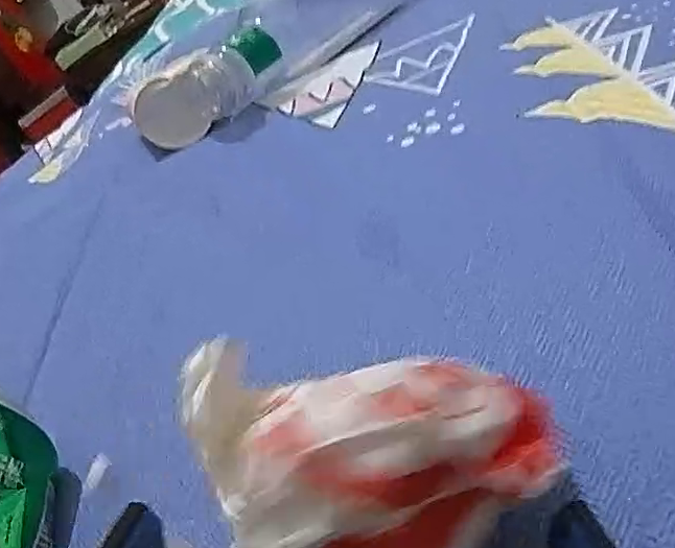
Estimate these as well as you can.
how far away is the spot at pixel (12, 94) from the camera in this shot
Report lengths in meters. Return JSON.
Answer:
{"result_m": 1.978}
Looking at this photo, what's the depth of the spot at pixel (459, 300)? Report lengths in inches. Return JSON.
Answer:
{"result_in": 7.5}
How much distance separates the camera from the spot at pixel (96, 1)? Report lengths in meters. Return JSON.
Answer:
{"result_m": 2.160}
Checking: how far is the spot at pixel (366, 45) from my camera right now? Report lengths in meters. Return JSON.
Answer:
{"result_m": 0.405}
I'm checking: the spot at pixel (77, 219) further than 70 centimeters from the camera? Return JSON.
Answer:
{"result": false}
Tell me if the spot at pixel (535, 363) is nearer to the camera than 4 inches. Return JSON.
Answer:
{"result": false}
